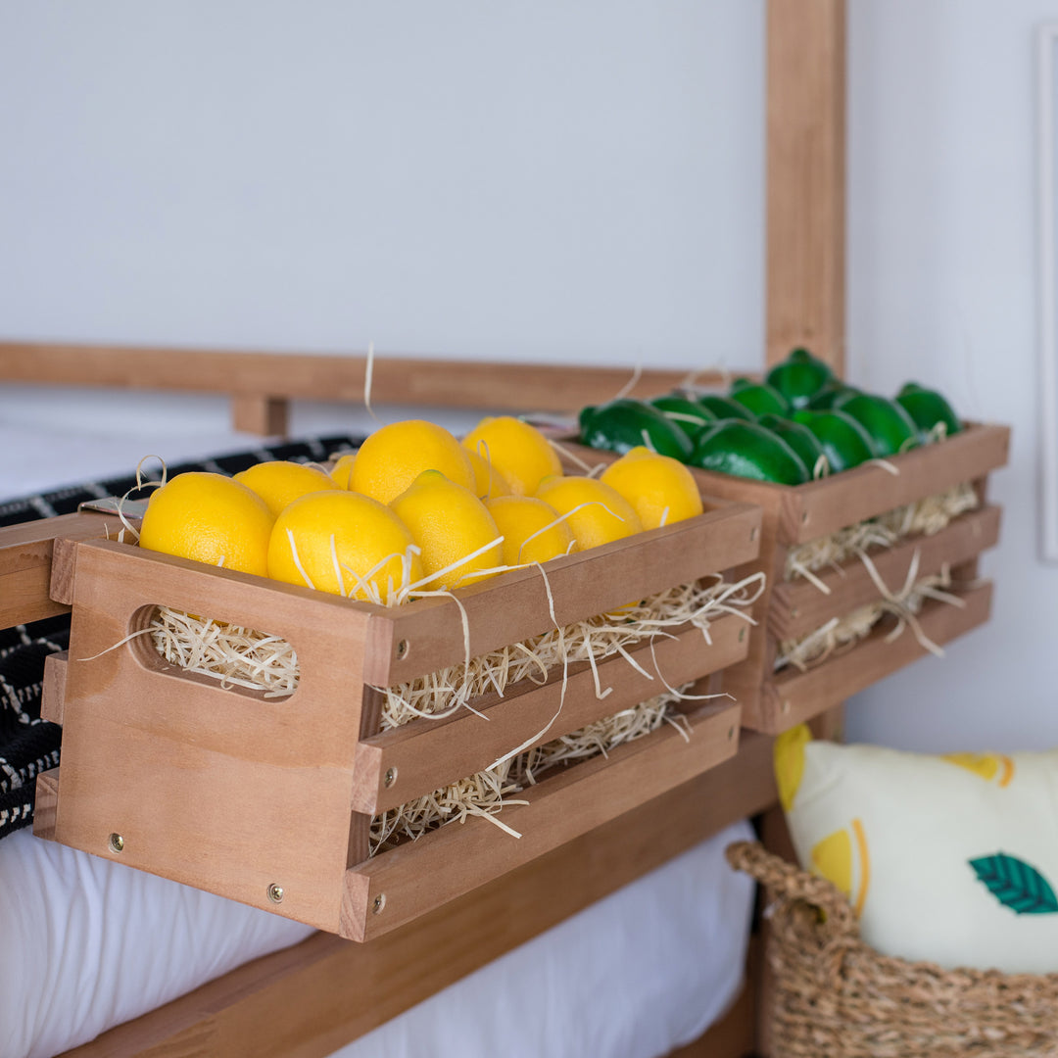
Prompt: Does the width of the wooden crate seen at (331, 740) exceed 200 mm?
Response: no

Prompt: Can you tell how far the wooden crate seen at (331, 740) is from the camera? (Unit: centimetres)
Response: Roughly 101.4 cm from the viewpoint.

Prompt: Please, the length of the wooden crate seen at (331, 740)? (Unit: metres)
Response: About 0.363 m.

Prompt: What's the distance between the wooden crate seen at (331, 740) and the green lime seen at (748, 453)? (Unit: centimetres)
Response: Estimated: 47.4 cm.

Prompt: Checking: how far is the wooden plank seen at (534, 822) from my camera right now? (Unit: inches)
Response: Its depth is about 44.3 in.

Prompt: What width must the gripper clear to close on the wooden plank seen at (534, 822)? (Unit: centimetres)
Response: Approximately 3.2 cm.

